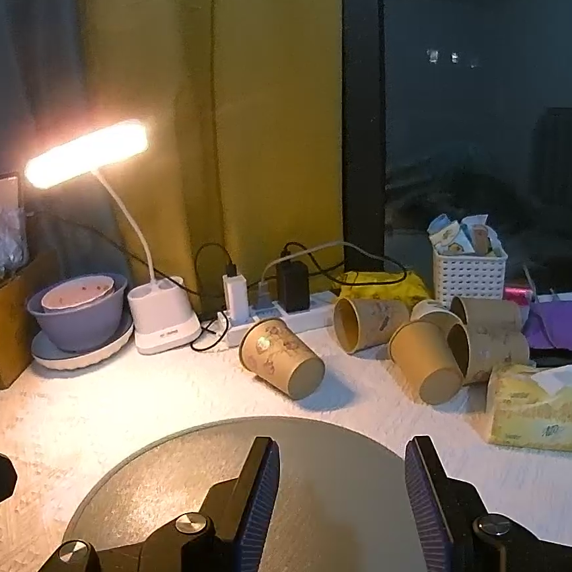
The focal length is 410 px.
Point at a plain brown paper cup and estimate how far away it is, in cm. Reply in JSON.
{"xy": [275, 353], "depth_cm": 44.1}
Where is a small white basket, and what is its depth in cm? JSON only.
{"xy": [469, 276], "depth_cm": 53.9}
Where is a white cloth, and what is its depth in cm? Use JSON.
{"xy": [62, 428], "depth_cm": 38.7}
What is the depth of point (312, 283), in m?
0.637
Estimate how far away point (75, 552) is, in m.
0.061
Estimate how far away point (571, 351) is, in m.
0.453
